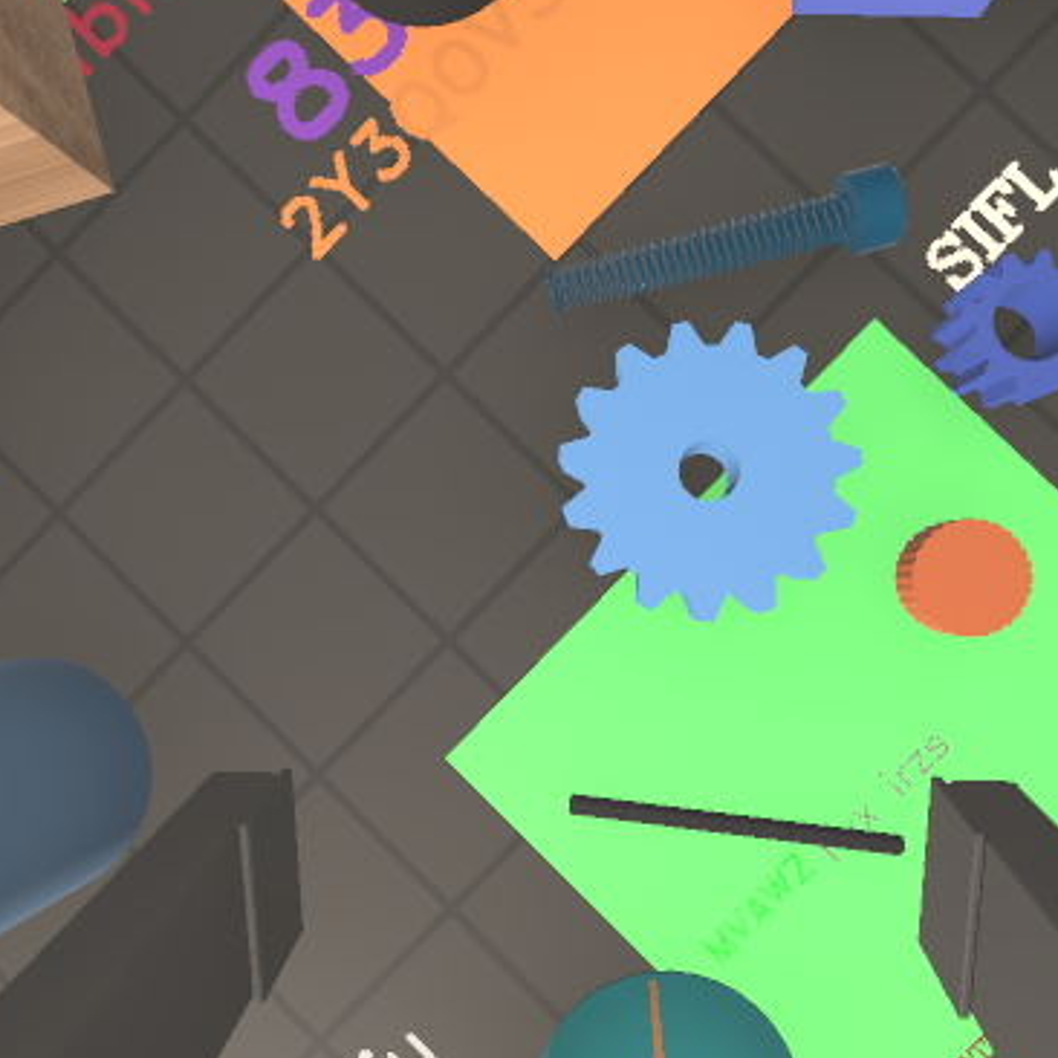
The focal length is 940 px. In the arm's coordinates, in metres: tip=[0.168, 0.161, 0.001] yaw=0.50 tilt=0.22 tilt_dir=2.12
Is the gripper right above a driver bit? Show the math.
Driver bit: at (738, 825)
Going straight down, the gripper lands at: (611, 749)
Gap right in the picture ~ 0.025 m
Gap up in the picture ~ -0.014 m
Picture right, in the arm's axes = (cos(yaw), sin(yaw)) = (cos(0.50), sin(0.50)) = (0.878, 0.479)
Picture up, in the arm's axes = (-sin(yaw), cos(yaw)) = (-0.479, 0.878)
Move = gap right * picture right + gap up * picture up = 0.025 * (0.878, 0.479) + (-0.014) * (-0.479, 0.878) = (0.029, 0.000) m
Goal = tip + move = (0.168, 0.161) + (0.029, 0.000) = (0.197, 0.161) m
Length of the move = sqrt(0.029**2 + 0.000**2) = 0.029 m
Lined up (within 0.02 m)? 0.029 >= 0.02, so no
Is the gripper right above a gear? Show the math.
Gear: at (718, 420)
Going straight down, the gripper lands at: (611, 749)
Gap right in the picture ~ 0.020 m
Gap up in the picture ~ 0.064 m
Picture right, in the arm's axes = (cos(yaw), sin(yaw)) = (cos(0.50), sin(0.50)) = (0.878, 0.479)
Picture up, in the arm's axes = (-sin(yaw), cos(yaw)) = (-0.479, 0.878)
Move = gap right * picture right + gap up * picture up = 0.020 * (0.878, 0.479) + 0.064 * (-0.479, 0.878) = (-0.013, 0.066) m
Goal = tip + move = (0.168, 0.161) + (-0.013, 0.066) = (0.155, 0.227) m
Length of the move = sqrt((-0.013)**2 + 0.066**2) = 0.067 m
Lined up (within 0.02 m)? 0.067 >= 0.02, so no
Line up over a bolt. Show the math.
Bolt: at (787, 232)
Going straight down, the gripper lands at: (611, 749)
Gap right in the picture ~ 0.034 m
Gap up in the picture ~ 0.101 m
Picture right, in the arm's axes = (cos(yaw), sin(yaw)) = (cos(0.50), sin(0.50)) = (0.878, 0.479)
Picture up, in the arm's axes = (-sin(yaw), cos(yaw)) = (-0.479, 0.878)
Move = gap right * picture right + gap up * picture up = 0.034 * (0.878, 0.479) + 0.101 * (-0.479, 0.878) = (-0.019, 0.105) m
Goal = tip + move = (0.168, 0.161) + (-0.019, 0.105) = (0.149, 0.266) m
Length of the move = sqrt((-0.019)**2 + 0.105**2) = 0.107 m
Lined up already (within 0.02 m)? 0.107 >= 0.02, so no
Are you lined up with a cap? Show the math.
Cap: at (964, 576)
Going straight down, the gripper lands at: (611, 749)
Gap right in the picture ~ 0.068 m
Gap up in the picture ~ 0.036 m
Picture right, in the arm's axes = (cos(yaw), sin(yaw)) = (cos(0.50), sin(0.50)) = (0.878, 0.479)
Picture up, in the arm's axes = (-sin(yaw), cos(yaw)) = (-0.479, 0.878)
Move = gap right * picture right + gap up * picture up = 0.068 * (0.878, 0.479) + 0.036 * (-0.479, 0.878) = (0.042, 0.064) m
Goal = tip + move = (0.168, 0.161) + (0.042, 0.064) = (0.210, 0.225) m
Length of the move = sqrt(0.042**2 + 0.064**2) = 0.077 m
Lined up (within 0.02 m)? 0.077 >= 0.02, so no
